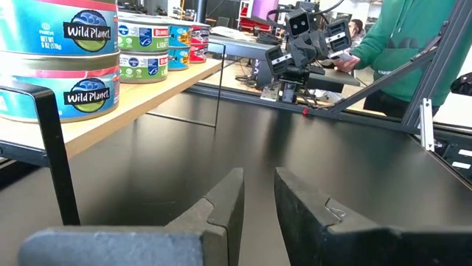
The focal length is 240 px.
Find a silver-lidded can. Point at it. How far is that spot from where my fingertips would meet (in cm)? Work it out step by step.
Where the fingertips would meet: at (260, 177), depth ≈ 11.0 cm
Silver-lidded can: at (143, 66), depth ≈ 26.0 cm
Ahead = object depth - fingertip depth = 26.0 - 11.0 = 15.0 cm
Right of the fingertips ≈ -11.4 cm
Down from the fingertips ≈ -9.5 cm
Straight-line distance = √(ahead² + right² + down²) = √(15.0² + (-11.4)² + (-9.5)²) = 21.1 cm
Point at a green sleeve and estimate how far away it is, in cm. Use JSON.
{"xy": [372, 48], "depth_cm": 86.8}
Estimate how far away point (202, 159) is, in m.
0.442
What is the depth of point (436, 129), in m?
0.720
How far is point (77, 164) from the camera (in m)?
0.376
